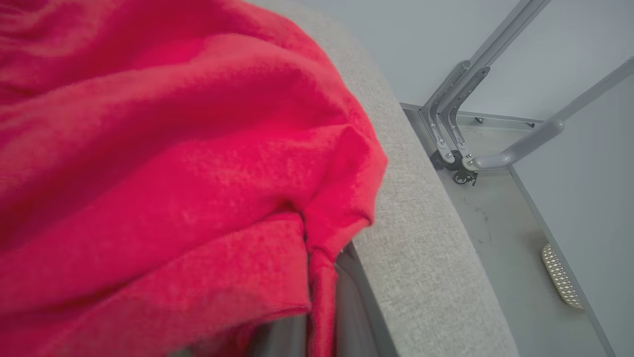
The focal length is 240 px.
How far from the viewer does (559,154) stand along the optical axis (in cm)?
58.9

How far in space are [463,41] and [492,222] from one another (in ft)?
1.605

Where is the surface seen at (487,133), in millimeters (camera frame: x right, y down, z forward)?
(628, -241, 877)

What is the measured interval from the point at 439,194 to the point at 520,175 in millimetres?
721

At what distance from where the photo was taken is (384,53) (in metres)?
0.573

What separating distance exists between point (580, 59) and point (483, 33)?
389 mm

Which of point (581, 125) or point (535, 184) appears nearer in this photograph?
point (581, 125)

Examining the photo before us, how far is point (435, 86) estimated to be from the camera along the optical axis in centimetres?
69.2

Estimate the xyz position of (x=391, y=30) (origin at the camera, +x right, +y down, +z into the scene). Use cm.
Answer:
(16.6, -37.0, 52.8)

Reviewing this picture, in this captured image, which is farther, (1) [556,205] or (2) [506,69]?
(2) [506,69]

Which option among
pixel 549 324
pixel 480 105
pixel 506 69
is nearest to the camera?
pixel 549 324

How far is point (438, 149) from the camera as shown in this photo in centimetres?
68.9

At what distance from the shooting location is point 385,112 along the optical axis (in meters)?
0.190

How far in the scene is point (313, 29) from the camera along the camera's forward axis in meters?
0.217

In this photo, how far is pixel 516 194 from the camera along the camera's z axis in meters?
0.792

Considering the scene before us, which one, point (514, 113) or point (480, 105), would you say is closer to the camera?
point (480, 105)

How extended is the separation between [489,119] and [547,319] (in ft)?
2.153

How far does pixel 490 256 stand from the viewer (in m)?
0.632

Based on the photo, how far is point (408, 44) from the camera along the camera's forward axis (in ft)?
1.855

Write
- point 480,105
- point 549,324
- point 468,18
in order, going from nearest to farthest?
point 468,18 → point 549,324 → point 480,105

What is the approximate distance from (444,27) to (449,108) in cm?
24.2

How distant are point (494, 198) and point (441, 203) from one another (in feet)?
2.477

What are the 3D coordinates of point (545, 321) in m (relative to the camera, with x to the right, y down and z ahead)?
(0.587, 0.311, 0.593)
